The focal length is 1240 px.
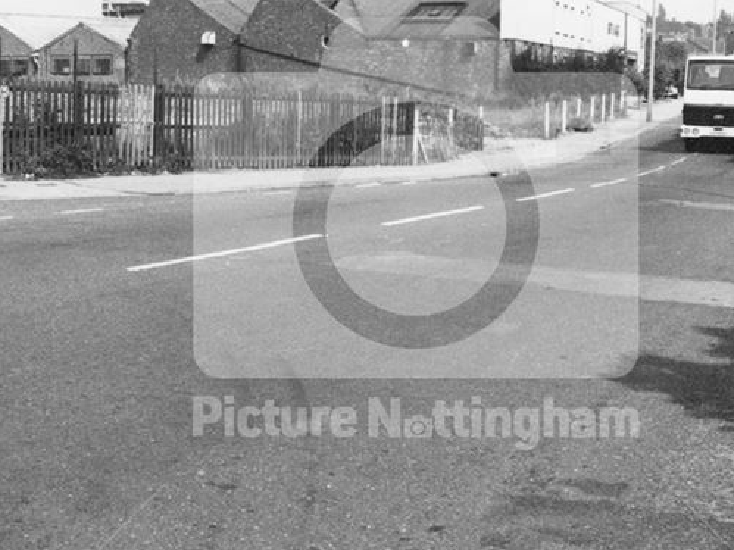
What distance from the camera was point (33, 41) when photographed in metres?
72.7

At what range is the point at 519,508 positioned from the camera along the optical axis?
548cm

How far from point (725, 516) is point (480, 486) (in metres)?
1.11

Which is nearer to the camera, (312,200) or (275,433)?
(275,433)

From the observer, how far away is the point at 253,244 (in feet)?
44.0

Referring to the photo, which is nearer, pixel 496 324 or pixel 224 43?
pixel 496 324

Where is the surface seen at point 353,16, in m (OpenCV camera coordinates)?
(-0.64, -12.51, 59.71)

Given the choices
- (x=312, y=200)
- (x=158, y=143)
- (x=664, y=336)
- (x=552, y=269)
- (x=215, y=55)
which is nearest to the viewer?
(x=664, y=336)

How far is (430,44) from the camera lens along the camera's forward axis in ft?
182

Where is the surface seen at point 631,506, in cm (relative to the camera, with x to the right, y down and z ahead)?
(119, 104, 554)

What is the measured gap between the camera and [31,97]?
22145 millimetres

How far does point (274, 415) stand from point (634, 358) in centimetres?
295

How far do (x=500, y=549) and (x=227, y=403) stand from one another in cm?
237

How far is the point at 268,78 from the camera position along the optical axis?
56.5m

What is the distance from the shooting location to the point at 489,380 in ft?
25.5

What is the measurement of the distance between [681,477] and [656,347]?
9.99 ft

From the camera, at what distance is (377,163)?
30875 mm

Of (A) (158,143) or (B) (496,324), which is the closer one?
(B) (496,324)

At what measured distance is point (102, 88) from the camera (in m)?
23.3

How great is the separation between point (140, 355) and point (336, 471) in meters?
2.50

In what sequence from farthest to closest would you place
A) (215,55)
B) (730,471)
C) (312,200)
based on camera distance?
(215,55) → (312,200) → (730,471)

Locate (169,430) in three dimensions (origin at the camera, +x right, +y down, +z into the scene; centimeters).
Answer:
(-101, 79, 642)

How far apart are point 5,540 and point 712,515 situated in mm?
2984
